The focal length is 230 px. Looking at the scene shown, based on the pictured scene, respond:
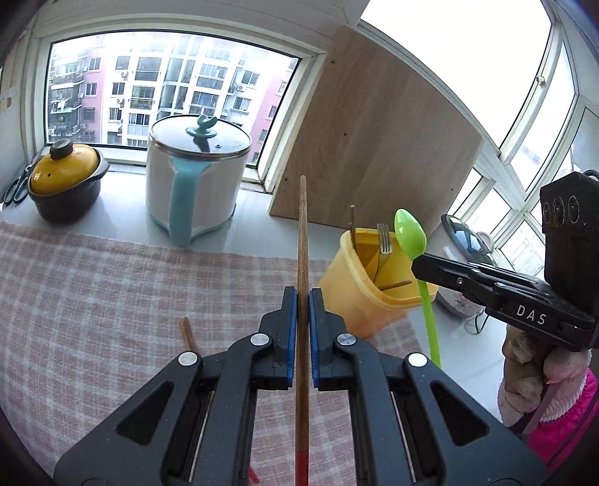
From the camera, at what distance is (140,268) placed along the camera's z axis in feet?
0.882

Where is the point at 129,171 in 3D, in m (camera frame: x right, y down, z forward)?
(-0.380, -0.144, 0.394)

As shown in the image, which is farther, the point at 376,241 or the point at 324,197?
the point at 324,197

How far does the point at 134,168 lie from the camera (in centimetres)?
40.3

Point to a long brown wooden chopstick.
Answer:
(301,232)

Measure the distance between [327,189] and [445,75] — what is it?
523 mm

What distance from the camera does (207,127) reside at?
0.300 meters

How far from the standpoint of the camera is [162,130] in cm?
27.0

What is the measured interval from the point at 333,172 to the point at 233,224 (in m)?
0.225

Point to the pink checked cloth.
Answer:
[93,299]

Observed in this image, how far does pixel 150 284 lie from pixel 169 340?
8.3 centimetres

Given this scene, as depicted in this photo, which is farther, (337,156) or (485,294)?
(337,156)

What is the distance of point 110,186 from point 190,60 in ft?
0.999

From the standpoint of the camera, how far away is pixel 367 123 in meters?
0.408

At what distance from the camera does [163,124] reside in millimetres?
285

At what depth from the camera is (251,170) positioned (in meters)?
0.541

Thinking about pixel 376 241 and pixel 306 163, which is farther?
pixel 306 163

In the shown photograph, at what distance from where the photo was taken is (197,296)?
284 mm

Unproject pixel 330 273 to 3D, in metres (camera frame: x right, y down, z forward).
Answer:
(0.038, 0.048, 0.294)
